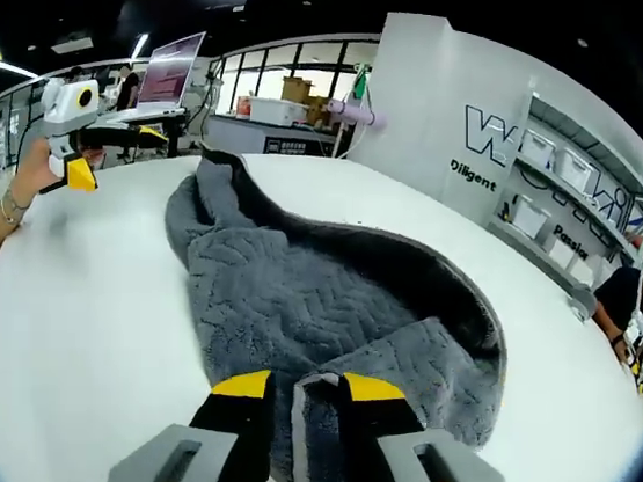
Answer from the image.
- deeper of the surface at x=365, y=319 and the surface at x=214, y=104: The surface at x=214, y=104
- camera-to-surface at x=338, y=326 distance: 19.9 centimeters
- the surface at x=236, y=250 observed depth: 19.1 centimeters
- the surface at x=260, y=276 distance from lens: 20.3 centimeters
